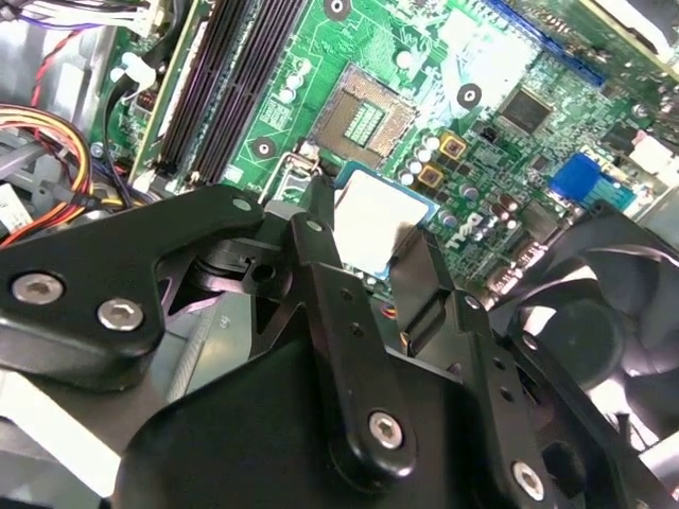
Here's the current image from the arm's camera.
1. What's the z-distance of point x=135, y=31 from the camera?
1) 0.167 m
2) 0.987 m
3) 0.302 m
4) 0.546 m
1
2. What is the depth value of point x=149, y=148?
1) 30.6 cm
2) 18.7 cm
2
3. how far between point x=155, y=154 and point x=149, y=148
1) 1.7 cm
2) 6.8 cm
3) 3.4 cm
1
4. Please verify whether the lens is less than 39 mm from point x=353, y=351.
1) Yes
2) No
2
